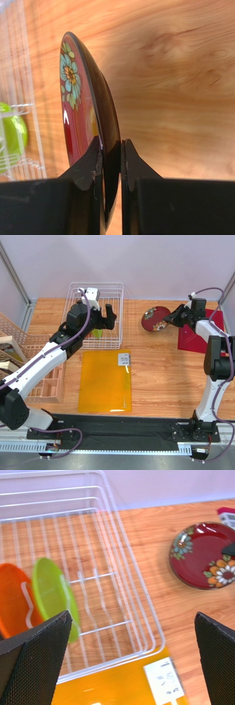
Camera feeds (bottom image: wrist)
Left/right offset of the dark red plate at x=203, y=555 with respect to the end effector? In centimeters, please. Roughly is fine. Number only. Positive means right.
16

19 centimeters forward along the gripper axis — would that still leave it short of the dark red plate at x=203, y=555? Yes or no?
Yes

